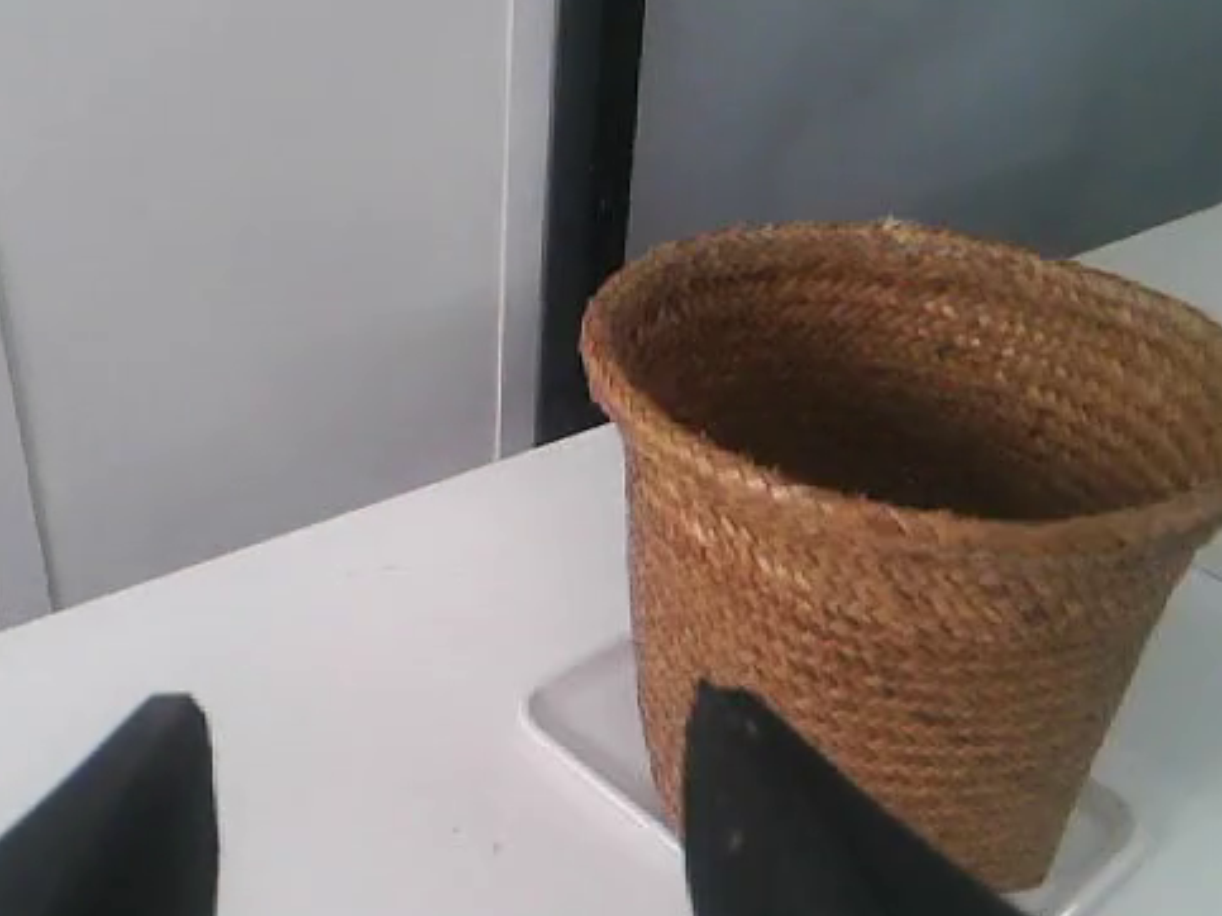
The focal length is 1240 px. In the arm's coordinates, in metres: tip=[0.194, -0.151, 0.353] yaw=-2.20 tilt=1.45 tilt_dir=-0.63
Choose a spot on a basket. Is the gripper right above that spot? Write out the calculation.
Basket: at (914, 555)
Where the gripper would land: below the image
Gap right in the image ≈ 0.161 m
Gap up in the image ≈ 0.256 m
Image right, in the arm's axes = (cos(yaw), sin(yaw)) = (cos(-2.20), sin(-2.20)) = (-0.589, -0.808)
Image up, in the arm's axes = (-sin(yaw), cos(yaw)) = (0.808, -0.589)
Move = gap right * image right + gap up * image up = 0.161 * (-0.589, -0.808) + 0.256 * (0.808, -0.589) = (0.112, -0.281) m
New position = tip + move = (0.194, -0.151) + (0.112, -0.281) = (0.306, -0.432) m
Length of the move = sqrt(0.112^2 + (-0.281)^2) = 0.302 m
Lined up (within 0.02 m)? 0.302 >= 0.02, so no
